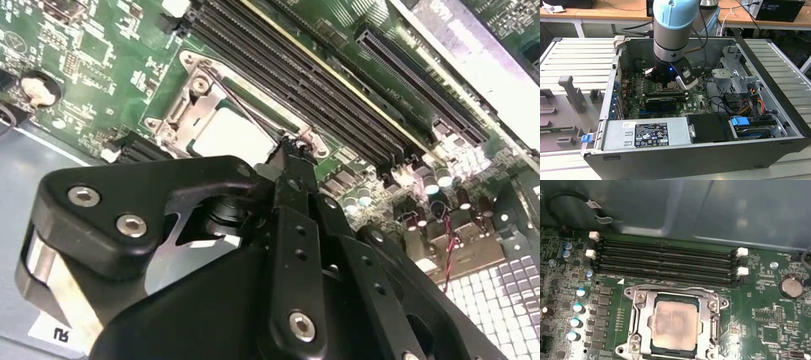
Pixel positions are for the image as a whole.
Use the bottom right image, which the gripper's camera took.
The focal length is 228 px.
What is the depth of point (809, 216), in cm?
18.4
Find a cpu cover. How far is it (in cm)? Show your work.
Position in the image: (644, 326)
Opposite edges: (630, 322), (719, 330)
Size in pixels = sqrt((719 - 630)**2 + (330 - 322)**2) = 89 px
Physical size ~ 8.2 cm
Distance from the camera = focal length * physical size / size in pixels = 228 * 8.2 / 89 = 21.0 cm
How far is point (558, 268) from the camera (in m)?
0.23
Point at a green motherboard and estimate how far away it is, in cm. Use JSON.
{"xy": [783, 332], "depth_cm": 21.5}
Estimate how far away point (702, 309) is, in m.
0.21
